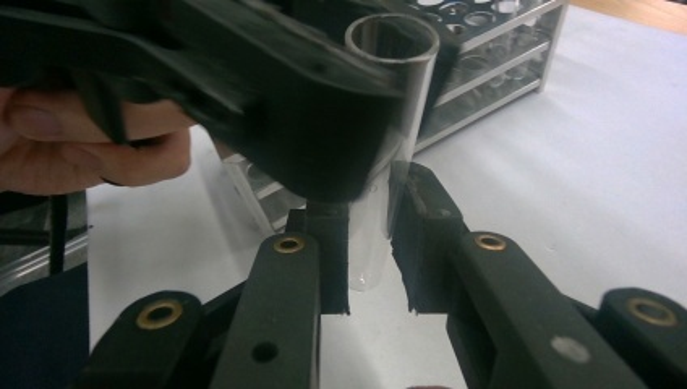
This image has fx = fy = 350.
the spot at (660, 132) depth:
23.2 cm.
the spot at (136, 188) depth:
28.1 cm.
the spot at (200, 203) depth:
25.8 cm.
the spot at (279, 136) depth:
6.4 cm.
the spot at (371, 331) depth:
17.8 cm.
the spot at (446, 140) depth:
25.8 cm.
